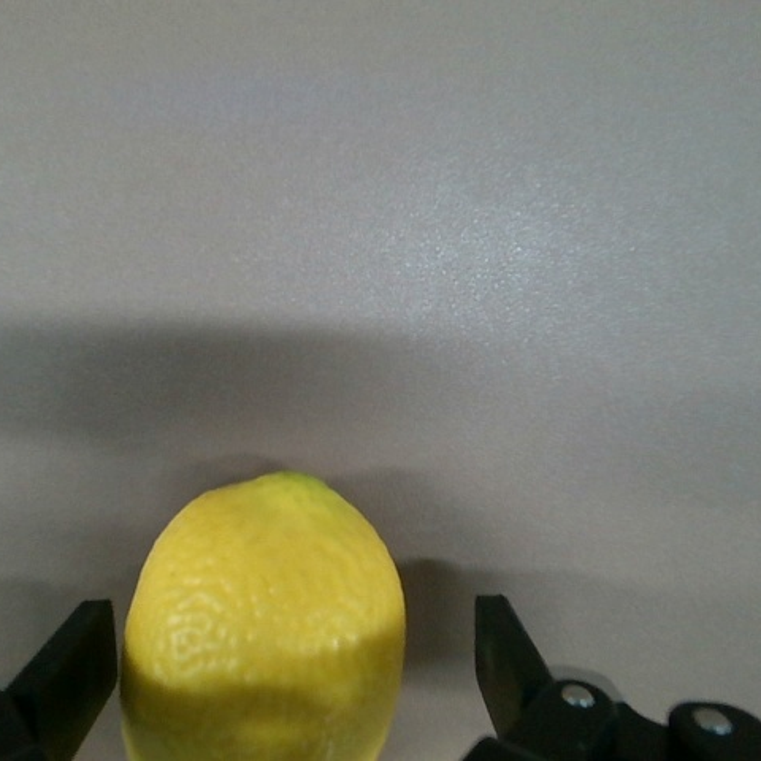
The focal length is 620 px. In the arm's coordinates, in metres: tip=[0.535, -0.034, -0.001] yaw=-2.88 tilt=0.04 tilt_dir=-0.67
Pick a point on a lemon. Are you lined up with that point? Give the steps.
Lemon: pixel (263, 653)
Where the gripper would land: (296, 606)
Gap right in the image ≈ -0.002 m
Gap up in the image ≈ 0.013 m (as if seen from straight overhead; perspective puts the point's pixel below the landing spot)
Image right, in the arm's axes = (cos(yaw), sin(yaw)) = (cos(-2.88), sin(-2.88)) = (-0.966, -0.259)
Image up, in the arm's axes = (-sin(yaw), cos(yaw)) = (0.259, -0.966)
Move = gap right × image right + gap up × image up = -0.002 × (-0.966, -0.259) + 0.013 × (0.259, -0.966) = (0.005, -0.012) m
Goal = tip + move = (0.535, -0.034) + (0.005, -0.012) = (0.540, -0.046) m
Length of the move = √(0.005² + (-0.012)²) = 0.013 m
Lined up (within 0.02 m)? 0.013 < 0.02, so yes
